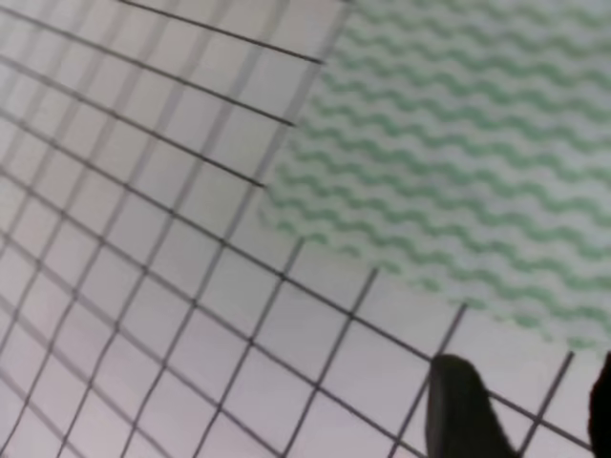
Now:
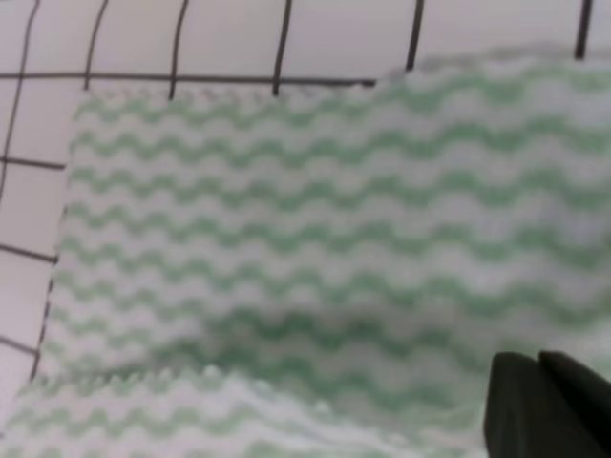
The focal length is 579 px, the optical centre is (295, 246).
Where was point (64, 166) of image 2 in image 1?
out of view
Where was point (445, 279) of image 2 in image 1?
out of view
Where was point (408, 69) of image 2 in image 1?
out of view
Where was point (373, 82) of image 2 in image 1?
out of view
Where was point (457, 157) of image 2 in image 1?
out of view
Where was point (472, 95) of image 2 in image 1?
out of view
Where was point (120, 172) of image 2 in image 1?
out of view
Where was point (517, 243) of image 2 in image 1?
out of view
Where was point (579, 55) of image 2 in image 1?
out of view
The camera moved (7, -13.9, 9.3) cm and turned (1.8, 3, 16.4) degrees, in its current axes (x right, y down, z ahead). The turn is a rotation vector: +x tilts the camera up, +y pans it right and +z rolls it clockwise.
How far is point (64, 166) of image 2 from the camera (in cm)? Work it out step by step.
Match in image 1: out of view, so can't triangulate
Depth ≈ 26.5 cm
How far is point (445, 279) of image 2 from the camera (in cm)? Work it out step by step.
Match in image 1: out of view, so can't triangulate
Depth ≈ 17.7 cm
